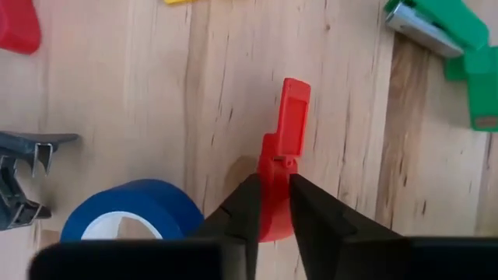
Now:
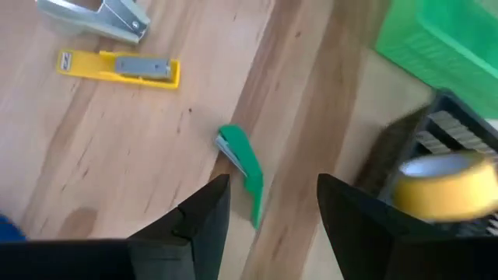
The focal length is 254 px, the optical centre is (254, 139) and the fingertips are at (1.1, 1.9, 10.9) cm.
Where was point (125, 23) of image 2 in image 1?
out of view
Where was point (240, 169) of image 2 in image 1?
[447, 46]
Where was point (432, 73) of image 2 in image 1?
out of view
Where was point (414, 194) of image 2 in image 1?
out of view
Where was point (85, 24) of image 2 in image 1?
out of view
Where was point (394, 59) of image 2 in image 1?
out of view
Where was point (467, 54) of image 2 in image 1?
out of view
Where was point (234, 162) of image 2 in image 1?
[436, 37]
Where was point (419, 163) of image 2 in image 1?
out of view
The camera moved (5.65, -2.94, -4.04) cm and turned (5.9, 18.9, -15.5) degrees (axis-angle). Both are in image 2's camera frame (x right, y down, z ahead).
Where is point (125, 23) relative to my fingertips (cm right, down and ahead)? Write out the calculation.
Match in image 1: out of view, so can't triangulate
Depth ≈ 15.4 cm
Right of the camera = (x - centre x) × depth / focal length = (125 - 254) × 15.4 / 254 = -7.8 cm
Down from the camera = (y - centre y) × depth / focal length = (23 - 139) × 15.4 / 254 = -7.0 cm
From the fingertips = (right, down, depth) - fingertips = (-7.8, -7.0, 15.4) - (1.1, 1.9, 10.9) = (-8.9, -8.9, 4.5) cm
Between the fingers? no
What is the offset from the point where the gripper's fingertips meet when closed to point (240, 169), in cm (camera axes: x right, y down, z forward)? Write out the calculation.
Match in image 1: (447, 46)
Lens distortion: small
Corrected for the turn = (447, 46) rotated by (-5.9, -18.9, 15.5) degrees = (347, 122)
Parallax in x = 347 - 240 = 107 px
Pixels from centre = 347 - 254 = 93 px
Depth = (focal length × move right - pixels from centre × move ahead) / parallax = (254 × 5.65 - 93 × (-4.04)) / 107 = (1435.1 - (-375.72)) / 107 = 1810.82 / 107 = 16.9 cm
Right of the camera = (x - centre x) × depth / focal length = (240 - 254) × 16.9 / 254 = -0.9 cm
Down from the camera = (y - centre y) × depth / focal length = (169 - 139) × 16.9 / 254 = 2.0 cm
From the fingertips = (right, down, depth) - fingertips = (-0.9, 2.0, 16.9) - (1.1, 1.9, 10.9) = (-2.0, 0.1, 6.0) cm
Between the fingers? no
